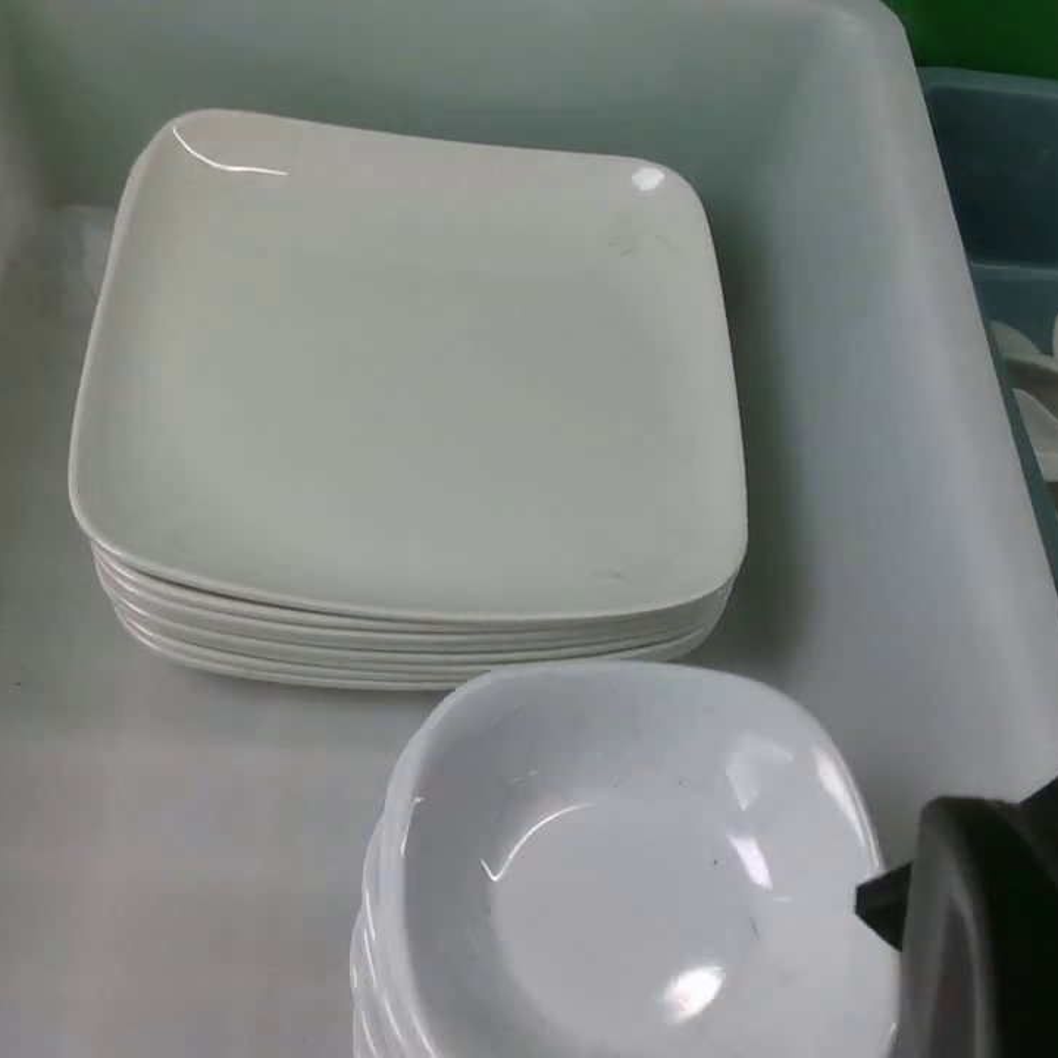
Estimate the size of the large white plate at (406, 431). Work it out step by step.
Real span ≈ 23.3 cm
Edges: (91, 339), (736, 415)
Span in pixels = √((736 - 91)² + (415 - 339)²) = 649 px
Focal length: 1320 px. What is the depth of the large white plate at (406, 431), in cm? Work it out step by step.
Depth = focal length × real span / span in pixels = 1320 × 23.3 / 649 = 47.4 cm
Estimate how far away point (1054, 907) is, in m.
0.094
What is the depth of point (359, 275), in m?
0.521
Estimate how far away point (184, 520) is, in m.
0.439
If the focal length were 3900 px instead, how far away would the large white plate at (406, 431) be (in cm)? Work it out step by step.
Depth = focal length × real span / span in pixels = 3900 × 23.3 / 649 = 140.0 cm
